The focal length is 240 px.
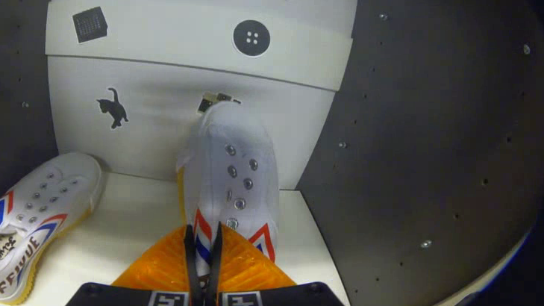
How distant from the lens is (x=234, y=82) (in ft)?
0.79

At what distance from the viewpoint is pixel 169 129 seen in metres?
0.25

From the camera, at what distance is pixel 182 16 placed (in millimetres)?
187

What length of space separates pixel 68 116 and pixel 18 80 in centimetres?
8.8

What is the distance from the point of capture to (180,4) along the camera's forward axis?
0.18 m

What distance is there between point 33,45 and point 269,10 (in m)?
0.25

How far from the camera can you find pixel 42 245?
11.5cm

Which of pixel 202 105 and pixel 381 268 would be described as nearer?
pixel 381 268

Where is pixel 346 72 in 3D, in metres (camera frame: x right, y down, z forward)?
(0.091, -0.102, 0.261)

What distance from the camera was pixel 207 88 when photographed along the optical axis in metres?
0.24

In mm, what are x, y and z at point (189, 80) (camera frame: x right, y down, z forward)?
(-81, -84, 227)

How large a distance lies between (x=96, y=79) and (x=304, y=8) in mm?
239

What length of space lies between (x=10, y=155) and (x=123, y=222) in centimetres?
14.4

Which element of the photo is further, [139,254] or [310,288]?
[139,254]

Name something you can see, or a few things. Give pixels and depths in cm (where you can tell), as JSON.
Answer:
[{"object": "shelf floor", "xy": [119, 239], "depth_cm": 18.8}, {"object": "white shoe", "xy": [231, 180]}, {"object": "black cat", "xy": [113, 108], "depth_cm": 22.0}]

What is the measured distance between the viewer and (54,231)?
5.07 inches

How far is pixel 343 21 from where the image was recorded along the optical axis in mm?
230
